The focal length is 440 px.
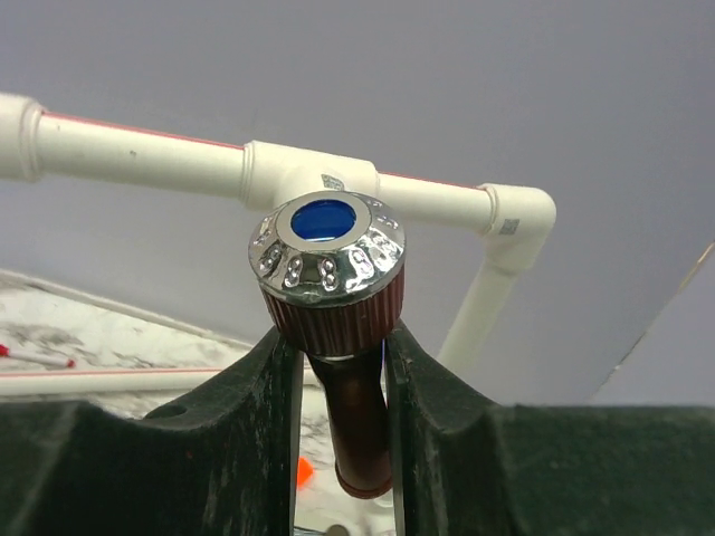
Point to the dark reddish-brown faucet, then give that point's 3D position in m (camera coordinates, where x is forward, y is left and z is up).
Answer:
(326, 259), at (0.103, 0.008, 0.003)

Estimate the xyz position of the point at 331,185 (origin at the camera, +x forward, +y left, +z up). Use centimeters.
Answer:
(18.6, 1.3, 3.6)

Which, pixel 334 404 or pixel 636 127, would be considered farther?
pixel 636 127

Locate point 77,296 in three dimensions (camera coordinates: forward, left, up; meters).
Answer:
(0.628, 0.411, -0.037)

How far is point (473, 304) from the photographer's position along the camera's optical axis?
293 mm

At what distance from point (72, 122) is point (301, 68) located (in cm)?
31.4

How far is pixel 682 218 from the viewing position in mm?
490

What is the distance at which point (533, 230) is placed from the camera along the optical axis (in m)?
0.248

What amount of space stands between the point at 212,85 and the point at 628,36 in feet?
1.360

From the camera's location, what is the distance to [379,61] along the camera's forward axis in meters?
0.438

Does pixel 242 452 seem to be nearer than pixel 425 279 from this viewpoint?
Yes

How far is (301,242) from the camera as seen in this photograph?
106mm

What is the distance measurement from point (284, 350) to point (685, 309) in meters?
0.581

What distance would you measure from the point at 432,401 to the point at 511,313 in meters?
0.538

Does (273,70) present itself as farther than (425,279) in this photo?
No

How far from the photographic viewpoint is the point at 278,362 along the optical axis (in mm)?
102

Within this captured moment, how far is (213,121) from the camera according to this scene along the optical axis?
490 mm

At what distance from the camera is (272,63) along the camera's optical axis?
0.446m
